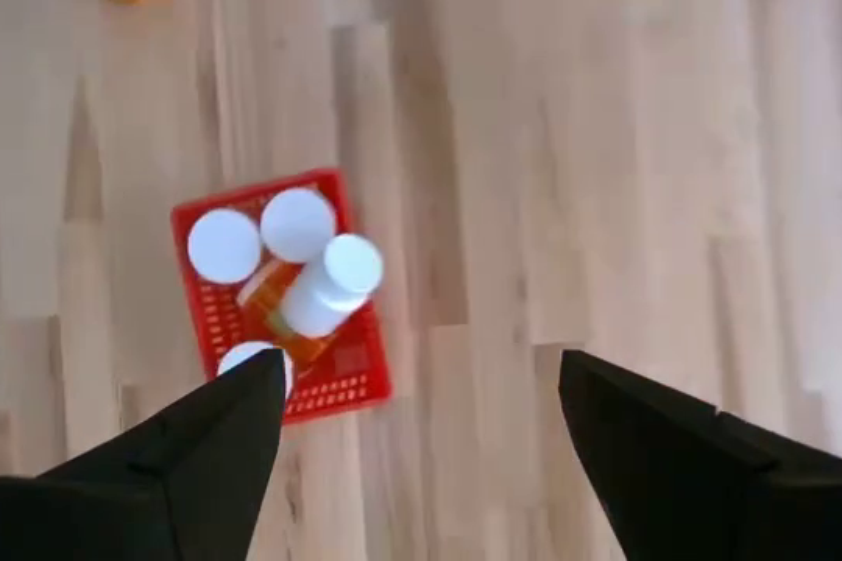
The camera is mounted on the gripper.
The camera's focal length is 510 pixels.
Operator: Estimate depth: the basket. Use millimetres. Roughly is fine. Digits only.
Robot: 327
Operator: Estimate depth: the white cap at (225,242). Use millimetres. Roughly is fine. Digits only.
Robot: 308
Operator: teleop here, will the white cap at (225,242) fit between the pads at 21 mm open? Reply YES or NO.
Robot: NO
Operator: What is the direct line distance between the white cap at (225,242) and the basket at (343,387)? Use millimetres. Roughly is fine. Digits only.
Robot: 118
